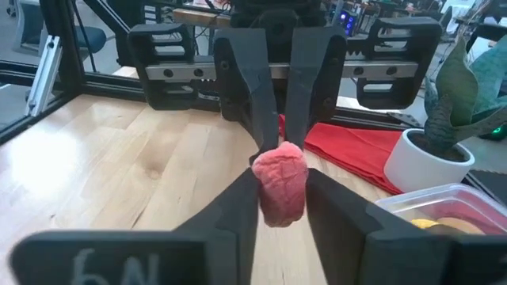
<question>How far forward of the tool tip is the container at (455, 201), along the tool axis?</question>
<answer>Roughly 17.3 centimeters</answer>
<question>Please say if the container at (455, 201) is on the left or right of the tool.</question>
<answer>Right</answer>
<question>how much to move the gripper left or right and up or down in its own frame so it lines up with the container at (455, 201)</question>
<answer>24.0 centimeters right / 12.7 centimeters down</answer>
